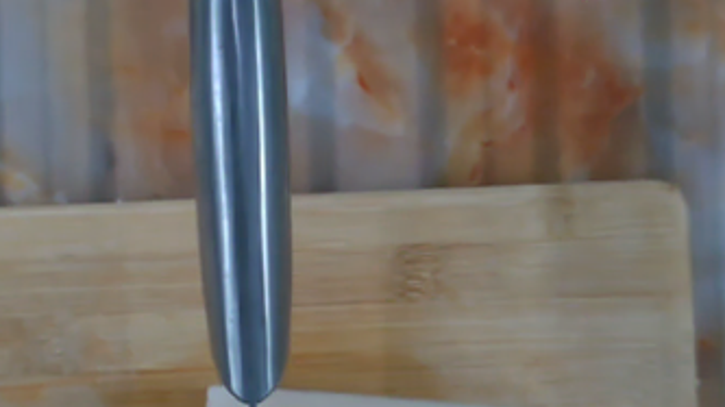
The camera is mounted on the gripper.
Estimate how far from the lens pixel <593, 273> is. 13.6 in
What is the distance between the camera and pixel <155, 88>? 13.9 in
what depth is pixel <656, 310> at 13.7 in
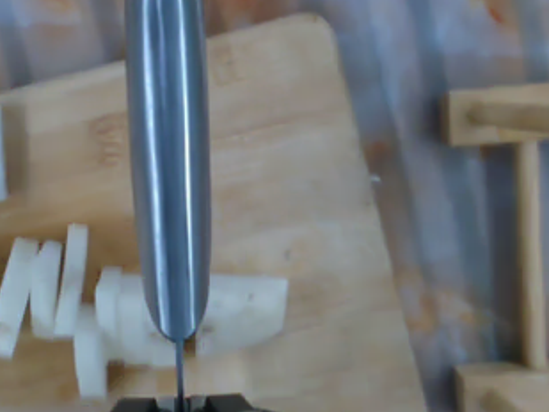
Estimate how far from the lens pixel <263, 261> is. 12.4 in
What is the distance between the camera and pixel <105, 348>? 11.2 in
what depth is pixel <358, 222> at 12.4 in
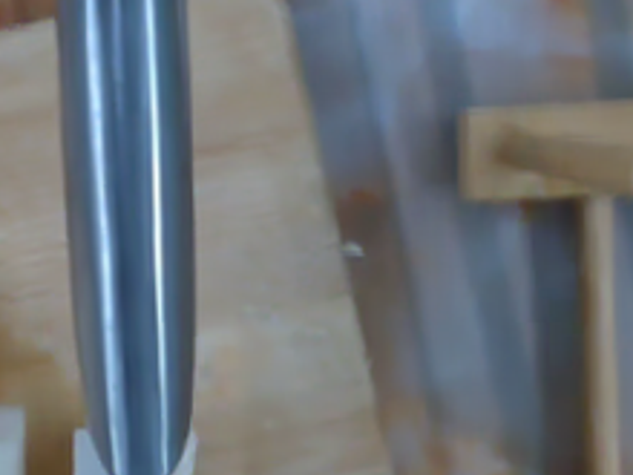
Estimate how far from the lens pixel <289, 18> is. 12.2 in
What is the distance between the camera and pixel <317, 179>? 12.3 in
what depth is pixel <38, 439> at 12.1 in
